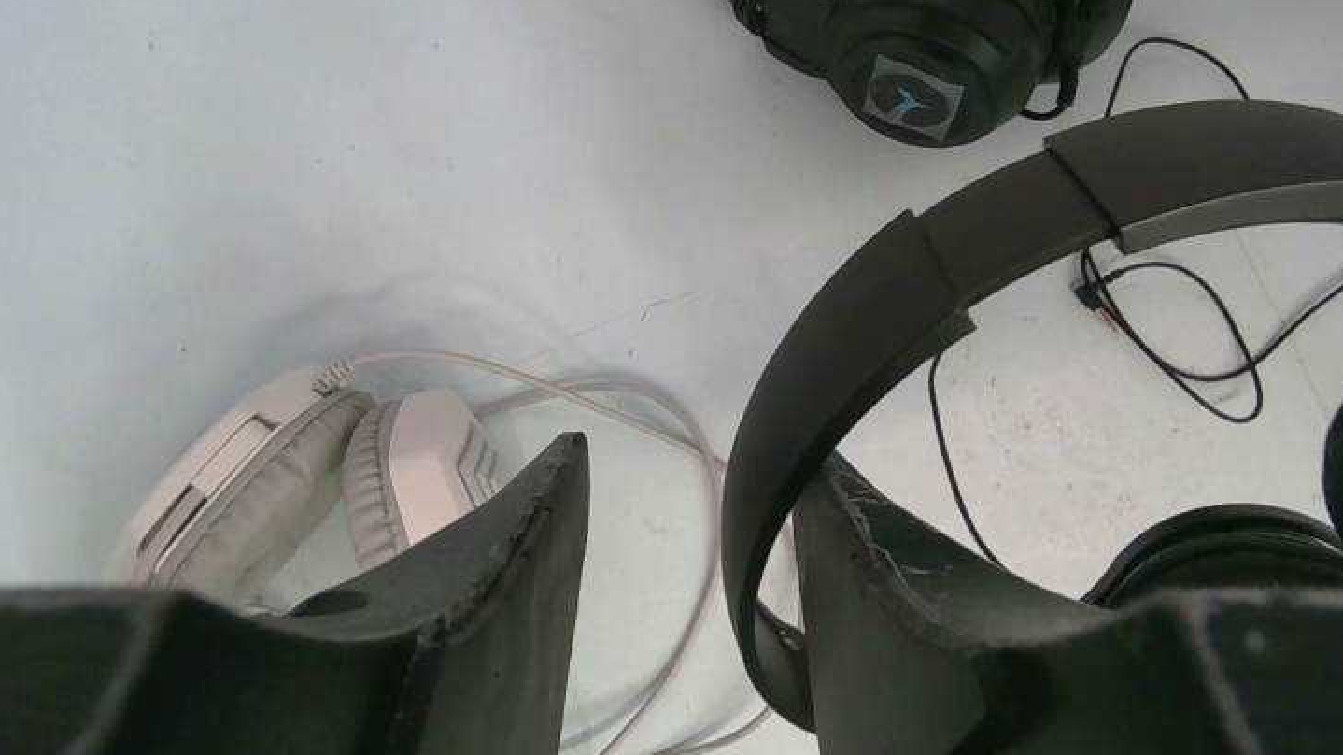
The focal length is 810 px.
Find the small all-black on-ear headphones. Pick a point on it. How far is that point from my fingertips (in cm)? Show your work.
Where the fingertips would meet: at (691, 449), depth: about 14.9 cm
Small all-black on-ear headphones: at (970, 10), depth: about 32.3 cm
Ahead = object depth - fingertip depth = 32.3 - 14.9 = 17.4 cm
Right of the fingertips: about 11.0 cm
Down from the fingertips: about -15.6 cm
Straight-line distance = sqrt(ahead^2 + right^2 + down^2) = sqrt(17.4^2 + 11.0^2 + (-15.6)^2) = 25.8 cm
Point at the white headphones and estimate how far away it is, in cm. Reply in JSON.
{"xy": [305, 445], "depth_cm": 30.7}
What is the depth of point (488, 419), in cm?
39.4
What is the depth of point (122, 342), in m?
0.399
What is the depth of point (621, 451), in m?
0.393
